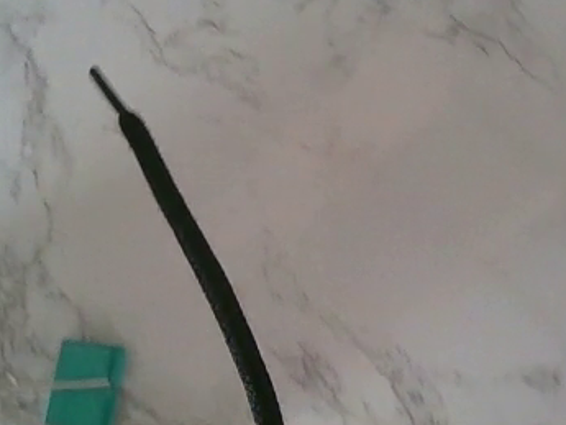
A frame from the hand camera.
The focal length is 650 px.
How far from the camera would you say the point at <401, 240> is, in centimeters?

24.9 centimeters.

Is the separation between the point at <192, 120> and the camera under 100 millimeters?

No.

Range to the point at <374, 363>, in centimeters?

23.9 centimeters.

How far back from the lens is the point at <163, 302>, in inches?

10.2 inches.

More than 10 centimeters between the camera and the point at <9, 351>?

Yes.

